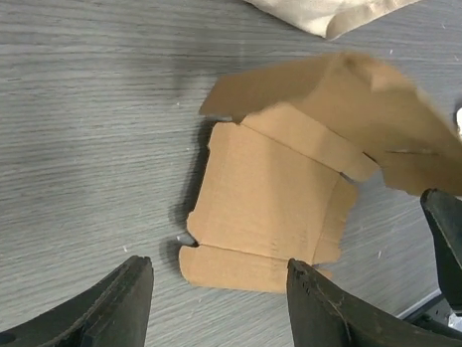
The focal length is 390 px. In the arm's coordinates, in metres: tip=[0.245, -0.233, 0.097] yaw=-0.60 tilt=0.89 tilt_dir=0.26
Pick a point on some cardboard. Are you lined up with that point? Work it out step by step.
Cardboard: at (320, 117)
Going straight down, the gripper lands at: (123, 223)
Gap right in the picture ≈ 0.138 m
Gap up in the picture ≈ 0.057 m
Picture right, in the arm's axes = (cos(yaw), sin(yaw)) = (cos(-0.60), sin(-0.60)) = (0.825, -0.565)
Picture up, in the arm's axes = (-sin(yaw), cos(yaw)) = (0.565, 0.825)
Move = gap right · picture right + gap up · picture up = 0.138 · (0.825, -0.565) + 0.057 · (0.565, 0.825) = (0.146, -0.031) m
Goal = tip + move = (0.245, -0.233) + (0.146, -0.031) = (0.391, -0.264) m
Length of the move = √(0.146² + (-0.031)²) = 0.149 m
Lined up (within 0.02 m)? 0.149 ≥ 0.02, so no
